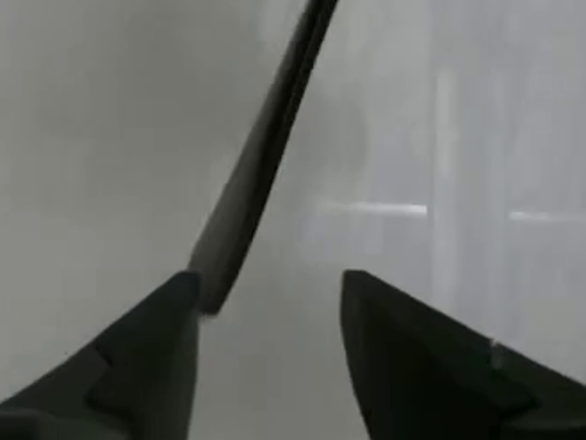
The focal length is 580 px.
Quick one: depth of the dark utensil at (285,84) in cm? Round it.
19 cm
The point at (122,374) or the point at (383,433), which one's closer?
The point at (122,374)
Find the depth of the point at (556,415). Measure in cm. Round it.
6 cm
depth from camera for the point at (203,123)
Measure in cm. Round it.
18 cm
How far away from the viewer does the point at (544,360) sit in cm? Round it.
17 cm
For the log: distance between the dark utensil at (285,84) and the point at (29,221) in cm? Round it.
10 cm
How far does the point at (29,221) lie from the point of view of this shot in cm? Round it.
18 cm
